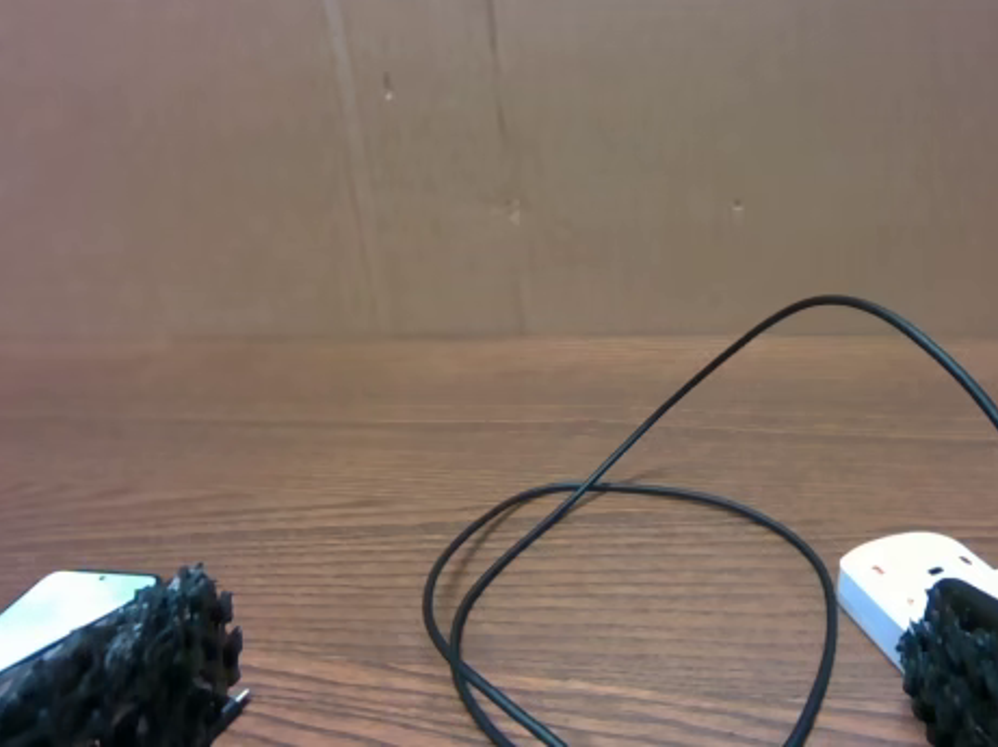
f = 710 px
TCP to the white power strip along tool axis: 17.6 cm
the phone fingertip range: 38.9 cm
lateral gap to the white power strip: Right by 14.1 cm
